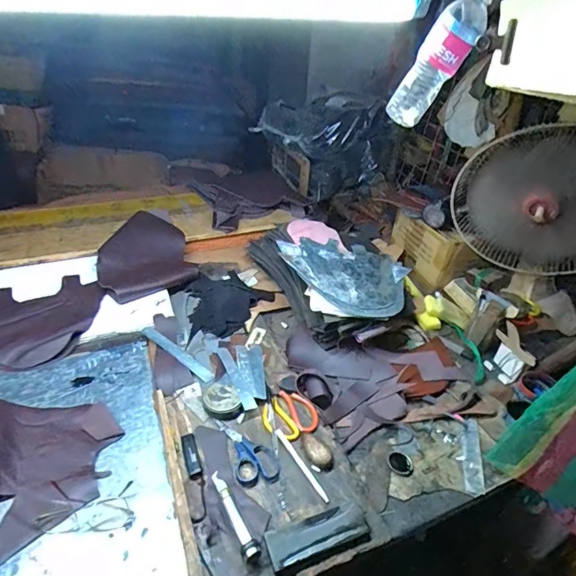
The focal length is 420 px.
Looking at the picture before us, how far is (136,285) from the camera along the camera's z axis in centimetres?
100.7

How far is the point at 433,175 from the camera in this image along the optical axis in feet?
4.83

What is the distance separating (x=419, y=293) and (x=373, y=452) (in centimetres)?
48.4

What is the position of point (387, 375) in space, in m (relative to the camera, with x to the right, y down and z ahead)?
(0.206, 0.182, 0.867)

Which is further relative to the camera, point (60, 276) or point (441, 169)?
point (441, 169)

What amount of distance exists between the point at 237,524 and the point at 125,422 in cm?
26.3

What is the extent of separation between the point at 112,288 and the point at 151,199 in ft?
1.49

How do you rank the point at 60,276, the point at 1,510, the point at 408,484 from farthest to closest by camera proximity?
1. the point at 60,276
2. the point at 408,484
3. the point at 1,510

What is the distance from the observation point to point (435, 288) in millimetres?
1127

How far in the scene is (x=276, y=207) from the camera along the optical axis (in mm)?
1327

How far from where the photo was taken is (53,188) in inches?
84.45

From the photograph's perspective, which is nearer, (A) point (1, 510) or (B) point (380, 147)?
(A) point (1, 510)

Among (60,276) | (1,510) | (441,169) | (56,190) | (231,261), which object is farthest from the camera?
(56,190)

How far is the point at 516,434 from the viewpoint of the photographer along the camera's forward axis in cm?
69.6

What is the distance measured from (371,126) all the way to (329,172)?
0.22m

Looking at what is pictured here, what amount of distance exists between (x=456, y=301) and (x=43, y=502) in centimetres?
97.2

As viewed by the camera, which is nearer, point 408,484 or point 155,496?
point 155,496

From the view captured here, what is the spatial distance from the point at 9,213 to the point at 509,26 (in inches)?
48.48

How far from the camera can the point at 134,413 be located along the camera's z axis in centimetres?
74.4

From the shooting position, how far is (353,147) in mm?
1510

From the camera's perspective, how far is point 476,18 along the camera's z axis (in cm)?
58.2

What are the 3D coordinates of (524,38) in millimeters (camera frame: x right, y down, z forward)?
(292, -308, 516)

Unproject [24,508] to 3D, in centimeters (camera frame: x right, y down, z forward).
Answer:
(-37.7, 31.5, 59.7)
